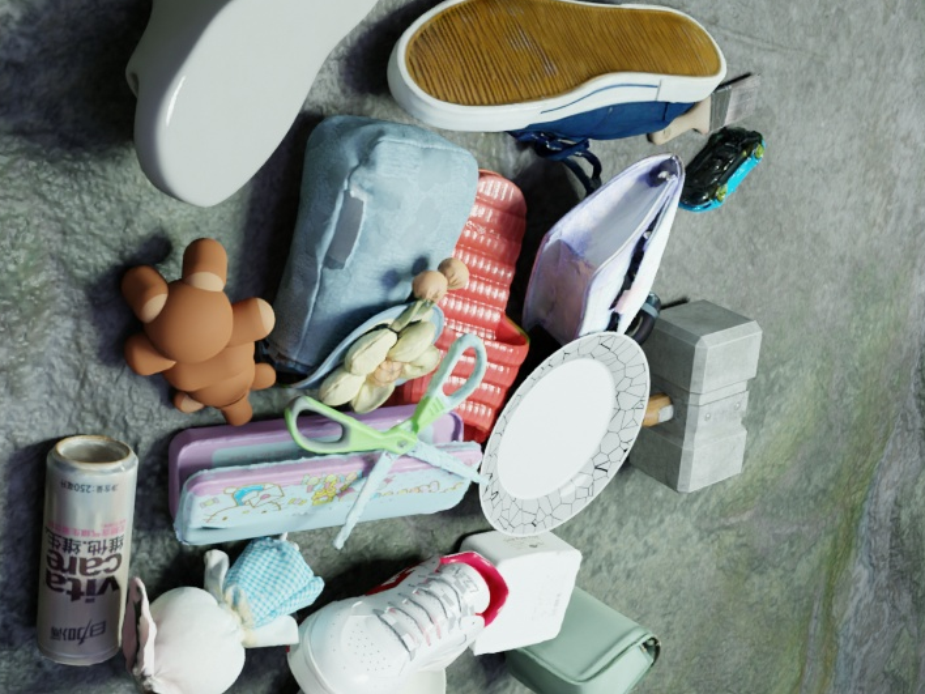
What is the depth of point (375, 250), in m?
0.73
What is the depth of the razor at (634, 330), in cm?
103.5
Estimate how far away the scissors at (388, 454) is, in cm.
78.8
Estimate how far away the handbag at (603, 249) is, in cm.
94.7
